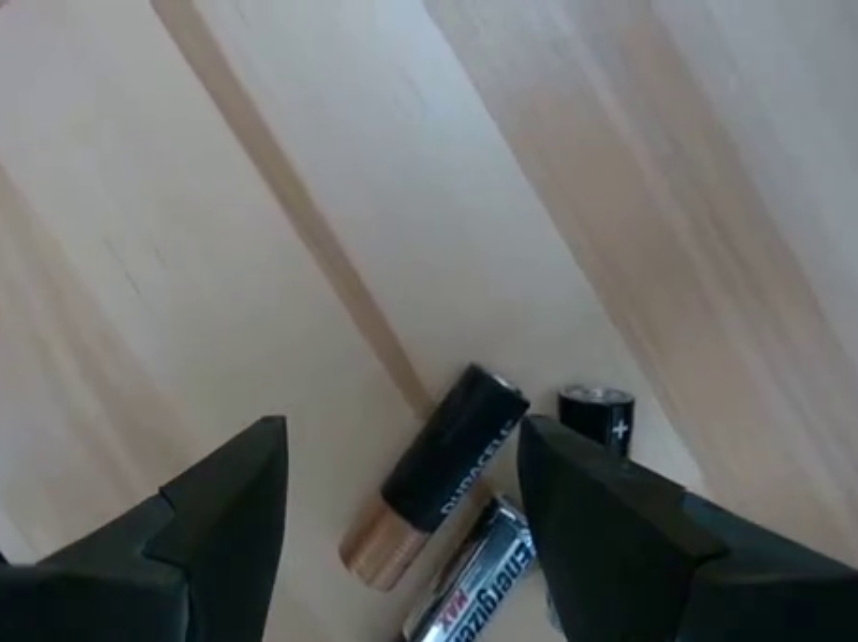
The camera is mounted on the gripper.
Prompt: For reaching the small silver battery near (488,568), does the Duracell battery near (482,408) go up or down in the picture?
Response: Down.

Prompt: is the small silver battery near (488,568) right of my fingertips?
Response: Yes.

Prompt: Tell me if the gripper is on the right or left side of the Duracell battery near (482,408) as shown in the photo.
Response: Left.

